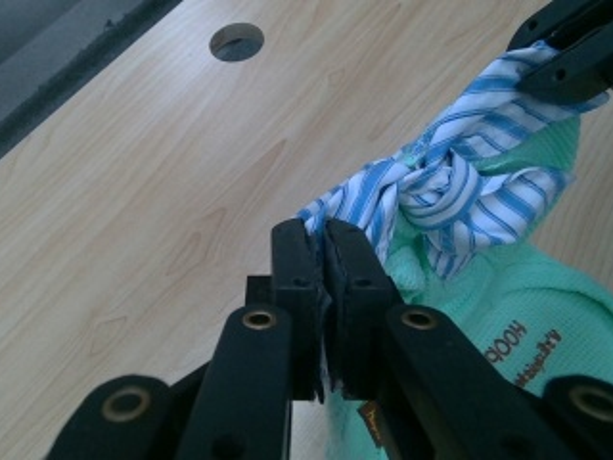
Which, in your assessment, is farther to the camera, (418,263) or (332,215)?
(418,263)

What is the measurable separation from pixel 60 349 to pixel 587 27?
30.5 centimetres

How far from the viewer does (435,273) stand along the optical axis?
0.145 metres

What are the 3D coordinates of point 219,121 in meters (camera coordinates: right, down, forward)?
(-0.070, -0.086, 0.328)

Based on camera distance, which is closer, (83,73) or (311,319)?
(311,319)

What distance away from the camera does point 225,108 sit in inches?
13.11

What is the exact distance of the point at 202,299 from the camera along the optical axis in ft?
0.874

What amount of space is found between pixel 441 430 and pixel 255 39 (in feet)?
1.233

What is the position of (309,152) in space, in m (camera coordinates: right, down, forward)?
(0.001, -0.058, 0.312)

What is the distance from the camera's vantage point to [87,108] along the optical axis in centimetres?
34.0

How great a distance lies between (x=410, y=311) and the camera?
0.074 meters

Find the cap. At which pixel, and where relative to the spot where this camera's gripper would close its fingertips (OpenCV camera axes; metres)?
(535, 324), offset (0.119, 0.042, 0.113)

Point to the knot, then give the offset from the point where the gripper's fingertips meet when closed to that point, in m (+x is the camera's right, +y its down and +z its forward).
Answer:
[439, 188], offset (0.035, -0.018, -0.001)

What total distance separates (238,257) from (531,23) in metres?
0.201

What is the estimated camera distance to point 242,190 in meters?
0.300

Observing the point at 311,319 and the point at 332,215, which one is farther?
the point at 332,215

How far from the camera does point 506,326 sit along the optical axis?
226 mm

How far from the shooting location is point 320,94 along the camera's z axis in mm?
335
